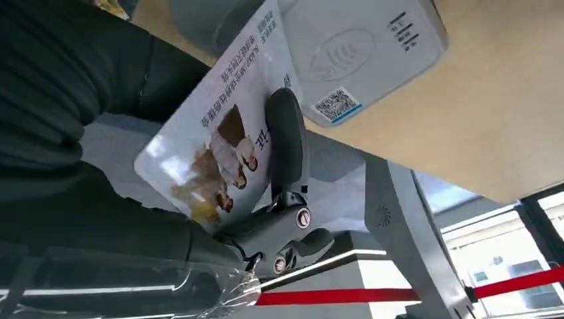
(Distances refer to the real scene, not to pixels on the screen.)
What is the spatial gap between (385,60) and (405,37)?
0.014 m

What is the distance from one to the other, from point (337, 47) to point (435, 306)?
46.70 inches

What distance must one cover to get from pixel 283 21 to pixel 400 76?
0.072 m

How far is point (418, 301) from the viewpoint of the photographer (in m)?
1.092

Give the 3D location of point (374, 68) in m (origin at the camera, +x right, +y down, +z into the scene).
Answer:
(0.047, -0.048, 0.147)

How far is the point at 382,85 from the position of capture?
15.8 centimetres

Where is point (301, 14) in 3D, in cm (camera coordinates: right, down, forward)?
(0.8, -6.1, 12.0)

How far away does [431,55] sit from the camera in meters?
0.145

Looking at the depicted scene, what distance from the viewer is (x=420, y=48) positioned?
5.54 inches

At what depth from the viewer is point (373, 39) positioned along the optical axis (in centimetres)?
13.3

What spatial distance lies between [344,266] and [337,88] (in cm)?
313.2

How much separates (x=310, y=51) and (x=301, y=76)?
0.049 ft

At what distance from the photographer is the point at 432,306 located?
3.395 feet

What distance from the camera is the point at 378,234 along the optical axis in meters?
1.271

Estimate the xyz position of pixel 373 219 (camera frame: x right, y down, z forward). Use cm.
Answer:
(41.4, 26.4, 130.6)

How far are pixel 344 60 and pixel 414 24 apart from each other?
3.4cm

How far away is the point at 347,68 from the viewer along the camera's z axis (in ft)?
0.476

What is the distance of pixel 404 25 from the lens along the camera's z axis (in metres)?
0.129
